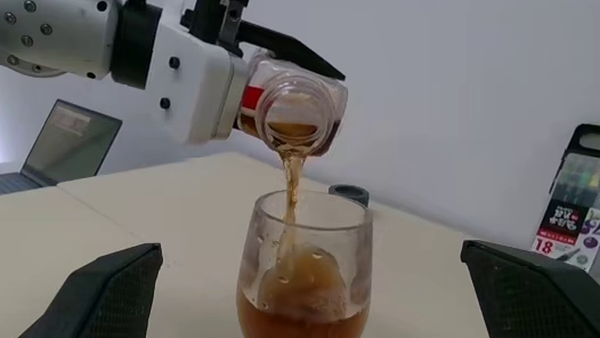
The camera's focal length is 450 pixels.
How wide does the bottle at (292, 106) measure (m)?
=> Just about 0.049 metres.
